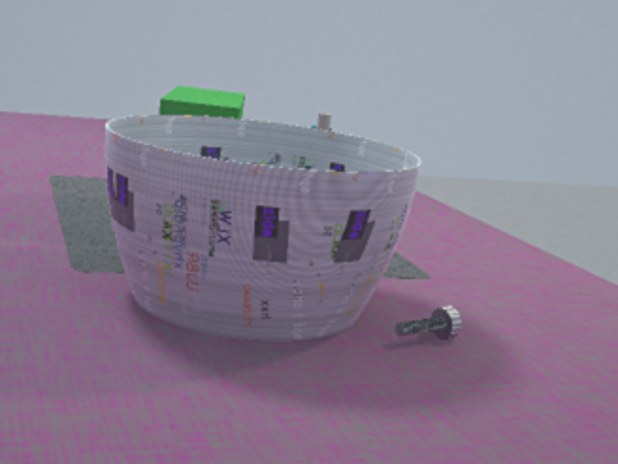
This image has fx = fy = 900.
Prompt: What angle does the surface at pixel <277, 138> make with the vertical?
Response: 4 deg

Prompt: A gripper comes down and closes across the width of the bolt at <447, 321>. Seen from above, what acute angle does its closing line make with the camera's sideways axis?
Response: 52 deg

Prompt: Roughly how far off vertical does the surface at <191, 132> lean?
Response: 4 deg

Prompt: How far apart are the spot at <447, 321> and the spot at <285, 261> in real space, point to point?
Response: 148 mm

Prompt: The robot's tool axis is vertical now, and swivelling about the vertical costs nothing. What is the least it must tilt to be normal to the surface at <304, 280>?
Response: 73 deg

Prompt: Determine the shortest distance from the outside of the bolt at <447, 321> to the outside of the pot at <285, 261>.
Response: 30 mm

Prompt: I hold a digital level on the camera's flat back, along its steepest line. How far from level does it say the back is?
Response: 77 deg

